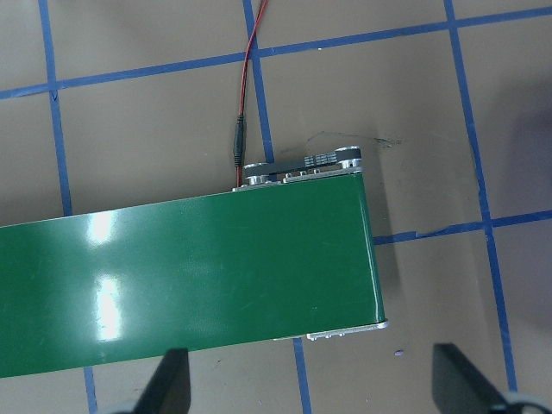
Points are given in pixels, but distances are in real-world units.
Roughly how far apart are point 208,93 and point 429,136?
265mm

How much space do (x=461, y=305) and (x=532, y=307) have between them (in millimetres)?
84

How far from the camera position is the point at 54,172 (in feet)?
1.539

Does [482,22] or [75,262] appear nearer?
[75,262]

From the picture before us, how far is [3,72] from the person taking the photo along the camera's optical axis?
47.4 cm

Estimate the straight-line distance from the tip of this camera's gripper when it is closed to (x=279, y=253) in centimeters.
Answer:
24.1

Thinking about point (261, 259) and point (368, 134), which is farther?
point (368, 134)

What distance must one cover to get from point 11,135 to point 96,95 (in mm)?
111

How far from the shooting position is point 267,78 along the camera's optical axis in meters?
0.472

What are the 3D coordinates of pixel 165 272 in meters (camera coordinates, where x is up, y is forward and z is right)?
(-0.069, 0.401, -0.117)

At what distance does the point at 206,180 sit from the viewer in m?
0.468

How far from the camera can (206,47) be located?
47.3cm

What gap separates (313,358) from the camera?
18.06 inches

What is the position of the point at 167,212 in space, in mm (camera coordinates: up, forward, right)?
(-8, 403, -115)

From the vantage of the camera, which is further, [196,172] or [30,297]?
[196,172]

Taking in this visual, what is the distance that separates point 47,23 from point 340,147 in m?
0.380

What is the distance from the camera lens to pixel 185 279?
40.0cm

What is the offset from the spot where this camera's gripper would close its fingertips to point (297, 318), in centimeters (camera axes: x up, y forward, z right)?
(-5.3, 23.5, 0.6)

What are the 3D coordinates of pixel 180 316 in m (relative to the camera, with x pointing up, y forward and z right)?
(-0.111, 0.397, -0.100)

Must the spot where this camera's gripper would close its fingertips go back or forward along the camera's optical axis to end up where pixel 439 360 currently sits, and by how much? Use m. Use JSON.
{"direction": "back", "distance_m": 0.021}

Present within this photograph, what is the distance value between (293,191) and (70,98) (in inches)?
11.60

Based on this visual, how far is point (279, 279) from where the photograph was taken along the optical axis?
0.399 m

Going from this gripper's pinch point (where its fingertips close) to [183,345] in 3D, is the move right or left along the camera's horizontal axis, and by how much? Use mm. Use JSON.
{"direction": "left", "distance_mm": 108}

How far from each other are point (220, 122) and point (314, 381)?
0.321 meters

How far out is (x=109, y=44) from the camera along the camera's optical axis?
474 millimetres
